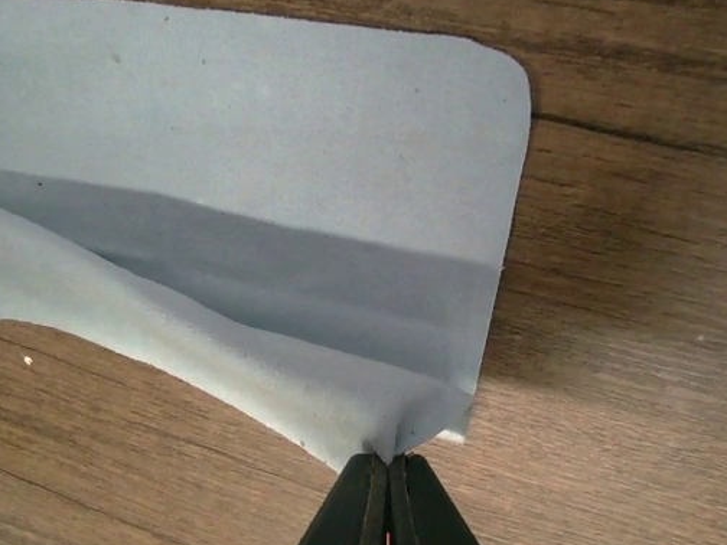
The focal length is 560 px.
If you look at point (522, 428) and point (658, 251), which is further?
point (522, 428)

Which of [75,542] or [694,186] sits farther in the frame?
[75,542]

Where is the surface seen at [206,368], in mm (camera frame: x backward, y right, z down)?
(-128, -36, 22)

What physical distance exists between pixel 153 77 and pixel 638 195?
93mm

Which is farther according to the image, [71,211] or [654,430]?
[71,211]

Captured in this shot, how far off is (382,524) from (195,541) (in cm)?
11.3

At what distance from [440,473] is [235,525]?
0.065m

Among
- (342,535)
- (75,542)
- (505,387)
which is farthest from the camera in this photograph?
(75,542)

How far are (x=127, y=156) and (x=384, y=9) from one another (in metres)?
0.063

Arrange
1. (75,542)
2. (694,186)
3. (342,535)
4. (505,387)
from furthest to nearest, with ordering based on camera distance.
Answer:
(75,542)
(505,387)
(694,186)
(342,535)

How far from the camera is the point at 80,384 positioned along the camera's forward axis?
0.153 metres

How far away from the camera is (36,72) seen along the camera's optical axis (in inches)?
4.73

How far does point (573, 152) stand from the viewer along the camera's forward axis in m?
0.094

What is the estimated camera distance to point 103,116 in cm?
11.9

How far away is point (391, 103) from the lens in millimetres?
100

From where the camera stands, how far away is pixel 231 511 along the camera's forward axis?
0.153 metres

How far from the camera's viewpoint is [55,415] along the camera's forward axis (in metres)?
0.161

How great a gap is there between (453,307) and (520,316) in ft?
0.042

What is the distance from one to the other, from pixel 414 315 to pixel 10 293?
3.97 inches

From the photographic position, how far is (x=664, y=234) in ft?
0.310

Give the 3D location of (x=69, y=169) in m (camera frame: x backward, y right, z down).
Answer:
(-0.127, -0.065, -0.023)

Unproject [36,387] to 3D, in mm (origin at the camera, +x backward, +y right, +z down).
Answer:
(-159, -92, 32)

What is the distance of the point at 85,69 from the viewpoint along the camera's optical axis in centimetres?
11.7
